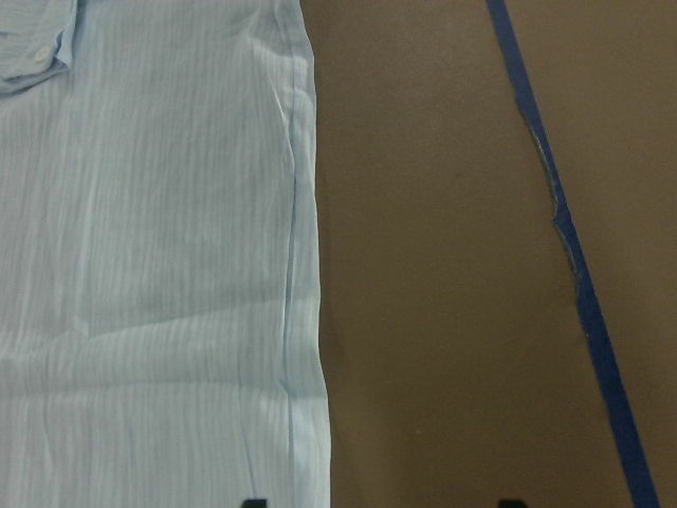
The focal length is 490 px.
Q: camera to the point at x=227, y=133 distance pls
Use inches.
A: ~11.0in.
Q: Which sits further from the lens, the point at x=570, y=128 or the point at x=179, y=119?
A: The point at x=179, y=119.
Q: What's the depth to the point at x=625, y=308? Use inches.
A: ~8.7in.
